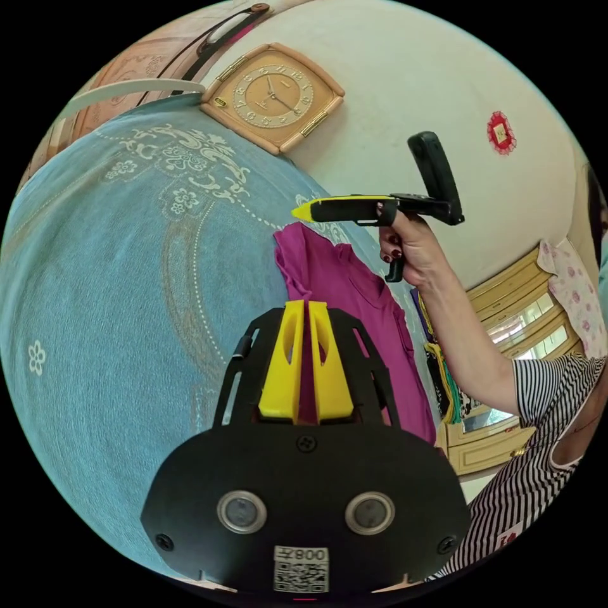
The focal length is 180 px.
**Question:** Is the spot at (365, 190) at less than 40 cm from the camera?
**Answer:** no

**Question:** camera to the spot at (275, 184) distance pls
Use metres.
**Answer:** approx. 0.419 m

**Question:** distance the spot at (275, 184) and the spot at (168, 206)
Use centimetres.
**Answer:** approx. 34.2 cm

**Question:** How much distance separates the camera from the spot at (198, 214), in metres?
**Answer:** approx. 0.202 m

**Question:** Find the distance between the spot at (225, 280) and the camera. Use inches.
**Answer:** approx. 7.8 in

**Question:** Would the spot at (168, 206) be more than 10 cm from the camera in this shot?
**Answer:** yes

